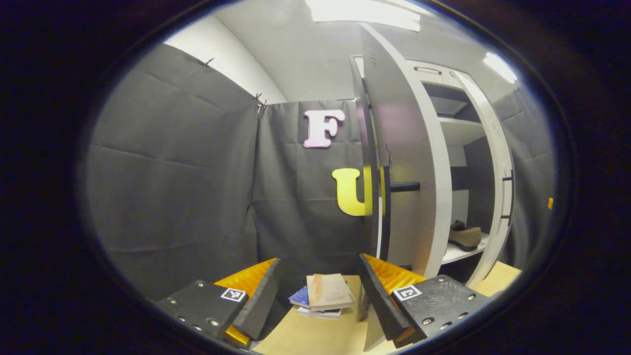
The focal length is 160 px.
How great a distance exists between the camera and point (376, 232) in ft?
1.012

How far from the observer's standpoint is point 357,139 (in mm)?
956

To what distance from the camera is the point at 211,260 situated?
53.6cm

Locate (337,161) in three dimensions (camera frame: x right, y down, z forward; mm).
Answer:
(117, -121, 925)

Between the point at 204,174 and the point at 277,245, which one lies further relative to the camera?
the point at 277,245

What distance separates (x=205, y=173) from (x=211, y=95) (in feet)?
1.655

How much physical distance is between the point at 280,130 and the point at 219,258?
0.940 metres

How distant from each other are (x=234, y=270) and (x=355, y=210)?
0.779 metres

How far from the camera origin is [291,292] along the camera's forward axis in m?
0.797

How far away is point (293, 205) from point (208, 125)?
0.682 meters

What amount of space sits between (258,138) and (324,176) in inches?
20.43

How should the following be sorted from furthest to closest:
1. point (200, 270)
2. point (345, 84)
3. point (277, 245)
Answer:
point (345, 84), point (277, 245), point (200, 270)

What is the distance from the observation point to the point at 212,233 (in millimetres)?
592

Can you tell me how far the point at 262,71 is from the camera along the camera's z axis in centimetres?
162.8

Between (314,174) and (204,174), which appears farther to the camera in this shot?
(314,174)

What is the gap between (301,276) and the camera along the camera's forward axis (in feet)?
2.641

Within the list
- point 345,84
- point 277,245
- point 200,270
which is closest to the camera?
point 200,270

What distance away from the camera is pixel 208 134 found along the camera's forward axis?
626 millimetres

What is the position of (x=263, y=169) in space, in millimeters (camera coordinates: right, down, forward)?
(-328, -69, 909)

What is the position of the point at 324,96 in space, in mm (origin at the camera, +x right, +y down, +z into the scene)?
(113, -1675, 2445)

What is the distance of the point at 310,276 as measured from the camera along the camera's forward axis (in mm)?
620

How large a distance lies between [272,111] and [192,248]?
108.1 centimetres
